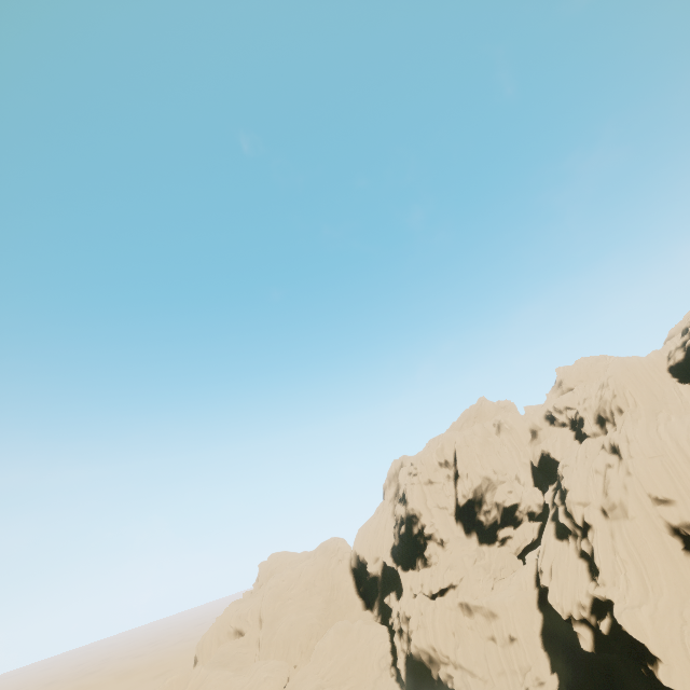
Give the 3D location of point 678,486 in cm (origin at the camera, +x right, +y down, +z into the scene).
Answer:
(3515, 1494, 3634)

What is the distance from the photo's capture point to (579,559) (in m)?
42.6

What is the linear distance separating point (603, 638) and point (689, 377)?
36836mm

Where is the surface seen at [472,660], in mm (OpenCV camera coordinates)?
(16606, 40990, 44844)

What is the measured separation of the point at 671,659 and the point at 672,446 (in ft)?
65.5

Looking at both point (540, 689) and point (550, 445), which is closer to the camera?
point (540, 689)

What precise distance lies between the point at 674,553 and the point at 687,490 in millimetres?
6514

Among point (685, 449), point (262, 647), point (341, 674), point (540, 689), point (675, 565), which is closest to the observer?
point (675, 565)

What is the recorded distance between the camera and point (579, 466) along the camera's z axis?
1927 inches

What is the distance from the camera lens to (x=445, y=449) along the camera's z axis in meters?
59.9

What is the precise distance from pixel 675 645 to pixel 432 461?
3282 centimetres

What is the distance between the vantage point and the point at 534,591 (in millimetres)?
47188

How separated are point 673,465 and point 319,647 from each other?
199 feet

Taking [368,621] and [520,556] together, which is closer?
[520,556]

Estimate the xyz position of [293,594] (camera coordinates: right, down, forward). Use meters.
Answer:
(-10.98, 53.53, 74.00)

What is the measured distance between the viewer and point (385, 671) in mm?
55719

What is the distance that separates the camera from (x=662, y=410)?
4484 cm

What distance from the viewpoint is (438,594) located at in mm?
51594

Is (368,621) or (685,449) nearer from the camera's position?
(685,449)

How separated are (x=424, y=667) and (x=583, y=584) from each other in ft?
84.6

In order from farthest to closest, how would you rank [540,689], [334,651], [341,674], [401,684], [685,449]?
[334,651] → [341,674] → [401,684] → [540,689] → [685,449]

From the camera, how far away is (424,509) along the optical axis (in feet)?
186

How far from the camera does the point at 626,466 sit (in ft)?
134
